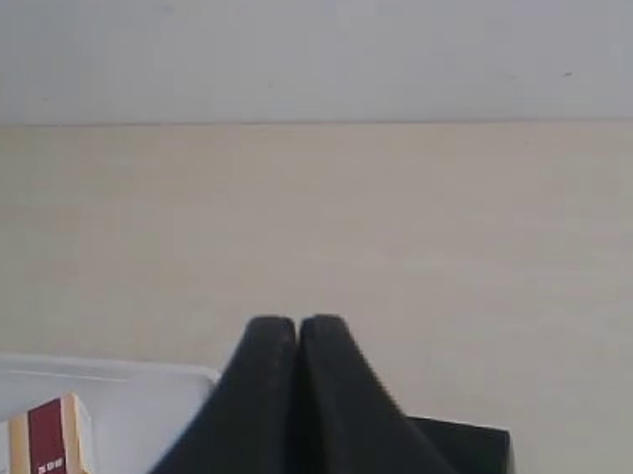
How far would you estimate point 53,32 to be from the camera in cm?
72.9

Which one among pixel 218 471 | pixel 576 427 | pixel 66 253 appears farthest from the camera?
pixel 66 253

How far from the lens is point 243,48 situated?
68.7 centimetres

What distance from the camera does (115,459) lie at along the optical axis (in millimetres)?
529

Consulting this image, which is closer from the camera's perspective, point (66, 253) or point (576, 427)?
point (576, 427)

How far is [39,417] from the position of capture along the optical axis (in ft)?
1.719

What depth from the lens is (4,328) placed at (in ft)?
2.072

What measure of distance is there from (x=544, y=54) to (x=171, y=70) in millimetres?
319

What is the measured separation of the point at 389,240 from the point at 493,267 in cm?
7.7

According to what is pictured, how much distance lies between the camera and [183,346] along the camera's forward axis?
1.898 ft

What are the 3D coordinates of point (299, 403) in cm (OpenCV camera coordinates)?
(-0.2, 2.0, 10.2)

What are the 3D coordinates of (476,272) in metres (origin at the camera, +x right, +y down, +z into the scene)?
(0.106, 0.023, 0.560)

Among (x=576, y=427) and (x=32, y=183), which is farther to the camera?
(x=32, y=183)

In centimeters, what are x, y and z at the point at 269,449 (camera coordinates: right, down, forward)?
(-0.5, 2.1, 8.5)

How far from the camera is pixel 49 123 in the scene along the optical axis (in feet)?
2.692

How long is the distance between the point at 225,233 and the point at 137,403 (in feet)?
0.493

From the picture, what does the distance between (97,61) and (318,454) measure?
70.5 cm

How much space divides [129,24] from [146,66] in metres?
0.045

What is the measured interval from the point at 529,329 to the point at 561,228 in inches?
3.40

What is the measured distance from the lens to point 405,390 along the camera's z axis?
1.680 ft

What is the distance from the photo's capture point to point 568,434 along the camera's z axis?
1.546 ft

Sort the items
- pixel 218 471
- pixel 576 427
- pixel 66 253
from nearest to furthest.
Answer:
pixel 218 471 < pixel 576 427 < pixel 66 253

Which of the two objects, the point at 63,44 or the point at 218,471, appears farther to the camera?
the point at 63,44
